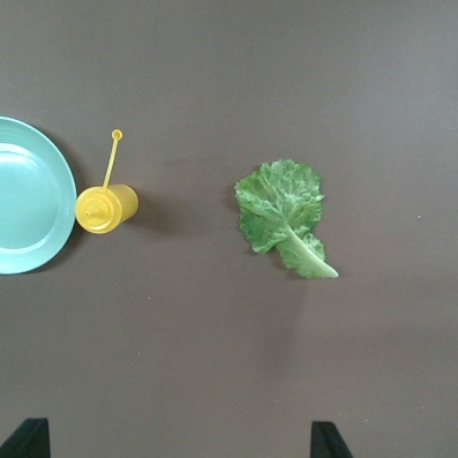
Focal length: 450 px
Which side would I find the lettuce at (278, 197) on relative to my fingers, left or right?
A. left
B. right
B. right
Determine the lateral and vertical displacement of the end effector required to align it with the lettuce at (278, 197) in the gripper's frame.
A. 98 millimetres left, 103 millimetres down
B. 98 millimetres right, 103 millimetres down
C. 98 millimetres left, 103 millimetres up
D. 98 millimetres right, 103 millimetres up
D. 98 millimetres right, 103 millimetres up
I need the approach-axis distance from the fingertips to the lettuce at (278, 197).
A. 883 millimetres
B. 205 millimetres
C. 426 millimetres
C. 426 millimetres
